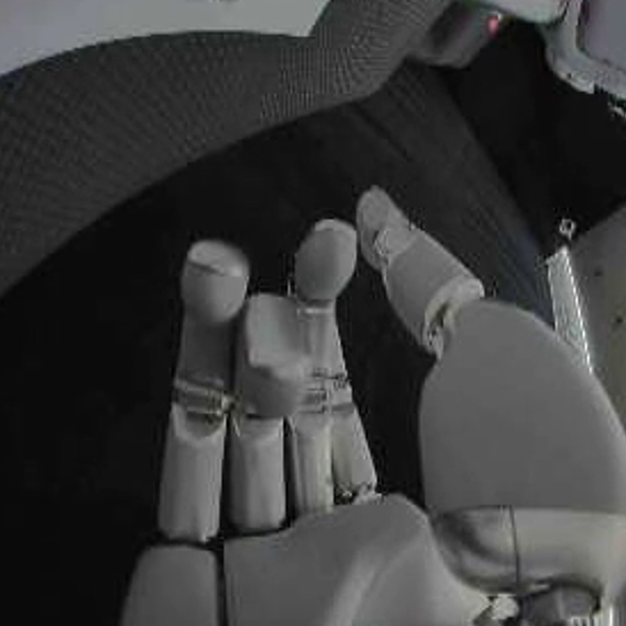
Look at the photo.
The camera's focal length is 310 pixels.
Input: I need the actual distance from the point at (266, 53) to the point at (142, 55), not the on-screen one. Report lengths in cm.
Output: 15 centimetres
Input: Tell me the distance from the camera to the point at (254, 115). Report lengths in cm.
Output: 37 centimetres
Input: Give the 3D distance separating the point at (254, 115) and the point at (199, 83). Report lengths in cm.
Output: 14 centimetres
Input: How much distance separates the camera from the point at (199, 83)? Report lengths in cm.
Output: 24 centimetres
